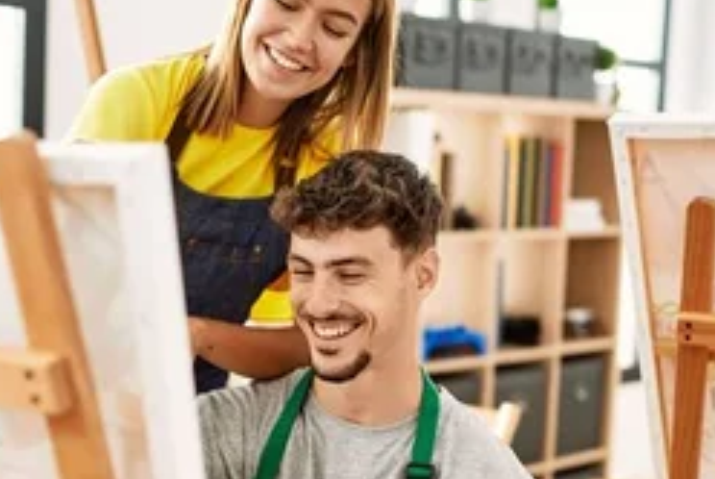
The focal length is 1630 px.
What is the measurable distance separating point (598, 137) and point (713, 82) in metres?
1.25

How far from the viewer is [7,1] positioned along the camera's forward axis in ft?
11.6

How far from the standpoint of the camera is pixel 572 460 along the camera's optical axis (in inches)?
192

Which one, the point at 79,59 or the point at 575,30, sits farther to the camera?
the point at 575,30

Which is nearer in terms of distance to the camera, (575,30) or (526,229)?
(526,229)

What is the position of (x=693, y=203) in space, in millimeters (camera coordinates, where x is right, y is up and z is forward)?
(388, 40, 1954)

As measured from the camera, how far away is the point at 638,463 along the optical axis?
5842 millimetres

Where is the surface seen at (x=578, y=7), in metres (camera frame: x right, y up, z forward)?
(0.76, 0.80, 5.81)

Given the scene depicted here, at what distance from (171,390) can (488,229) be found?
11.6 ft

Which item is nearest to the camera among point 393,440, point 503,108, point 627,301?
point 393,440

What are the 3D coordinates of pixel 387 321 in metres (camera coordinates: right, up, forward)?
(0.03, -0.09, 1.72)

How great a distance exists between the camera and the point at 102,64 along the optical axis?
2391 millimetres

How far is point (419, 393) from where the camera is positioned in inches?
70.7

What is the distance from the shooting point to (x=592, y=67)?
4994 mm

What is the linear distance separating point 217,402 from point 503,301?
3.07 metres

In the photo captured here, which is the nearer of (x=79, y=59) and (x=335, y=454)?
(x=335, y=454)

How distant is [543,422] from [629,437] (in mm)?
1121

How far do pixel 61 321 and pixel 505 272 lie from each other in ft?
12.6

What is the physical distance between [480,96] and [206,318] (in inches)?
101

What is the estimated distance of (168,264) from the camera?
1.12 meters

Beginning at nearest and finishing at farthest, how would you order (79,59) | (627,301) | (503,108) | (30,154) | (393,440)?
1. (30,154)
2. (393,440)
3. (79,59)
4. (503,108)
5. (627,301)

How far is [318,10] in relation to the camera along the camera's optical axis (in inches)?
73.5

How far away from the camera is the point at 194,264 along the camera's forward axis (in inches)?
80.7
